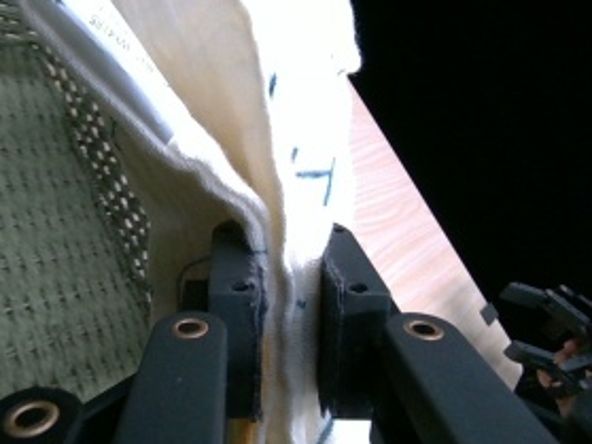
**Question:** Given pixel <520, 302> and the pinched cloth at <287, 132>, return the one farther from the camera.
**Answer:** Farther: pixel <520, 302>

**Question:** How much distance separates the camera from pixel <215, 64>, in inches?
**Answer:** Maybe 3.5 in.

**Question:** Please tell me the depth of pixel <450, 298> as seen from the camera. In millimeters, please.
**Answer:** 610 mm, roughly.

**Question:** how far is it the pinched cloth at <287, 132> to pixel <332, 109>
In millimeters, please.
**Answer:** Straight line: 14 mm.

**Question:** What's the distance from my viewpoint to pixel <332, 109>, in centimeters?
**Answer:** I'd say 9.8 cm.

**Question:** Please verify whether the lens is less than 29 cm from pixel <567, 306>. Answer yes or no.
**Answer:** no

